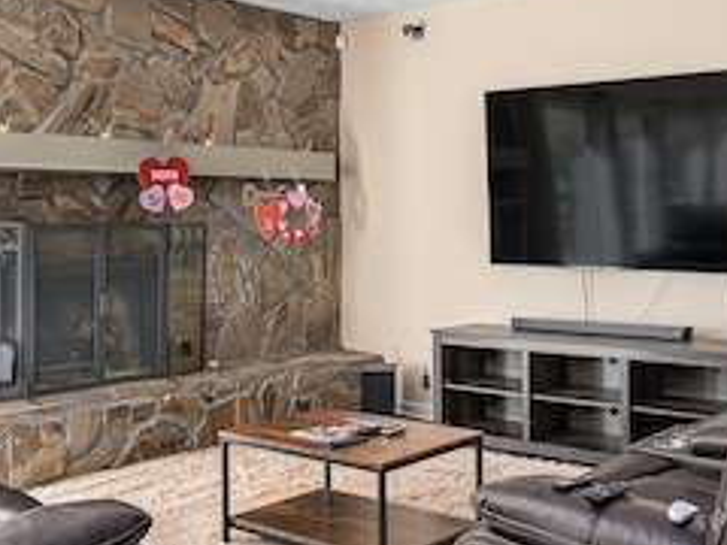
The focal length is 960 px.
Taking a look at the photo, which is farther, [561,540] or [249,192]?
[249,192]

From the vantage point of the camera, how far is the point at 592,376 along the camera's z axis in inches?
196

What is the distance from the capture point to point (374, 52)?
618 cm

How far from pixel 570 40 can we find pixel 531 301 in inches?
57.4

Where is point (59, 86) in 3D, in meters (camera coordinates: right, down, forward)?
(-1.46, -0.95, 5.22)

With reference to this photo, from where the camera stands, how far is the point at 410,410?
609 centimetres

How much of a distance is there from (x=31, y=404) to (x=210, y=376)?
91cm

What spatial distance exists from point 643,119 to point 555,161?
1.92 feet

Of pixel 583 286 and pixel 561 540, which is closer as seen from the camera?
pixel 561 540

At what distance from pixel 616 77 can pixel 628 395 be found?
1.66 meters

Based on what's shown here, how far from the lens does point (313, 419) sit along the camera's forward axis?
13.1 ft

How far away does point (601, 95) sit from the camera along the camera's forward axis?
479 cm

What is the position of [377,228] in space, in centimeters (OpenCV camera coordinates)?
(12, -29, 625)

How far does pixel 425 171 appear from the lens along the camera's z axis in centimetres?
591

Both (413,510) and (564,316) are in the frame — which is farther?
(564,316)

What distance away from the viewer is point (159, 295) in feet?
18.1

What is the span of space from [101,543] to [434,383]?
3256 mm

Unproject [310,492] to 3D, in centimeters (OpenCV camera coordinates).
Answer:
(-18, 89, 414)

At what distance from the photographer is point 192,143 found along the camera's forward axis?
5646 millimetres

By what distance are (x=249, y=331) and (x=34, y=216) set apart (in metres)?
1.41

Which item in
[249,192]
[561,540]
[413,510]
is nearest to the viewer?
[561,540]

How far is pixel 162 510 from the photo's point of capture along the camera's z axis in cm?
425

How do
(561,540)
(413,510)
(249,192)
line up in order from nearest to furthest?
(561,540)
(413,510)
(249,192)
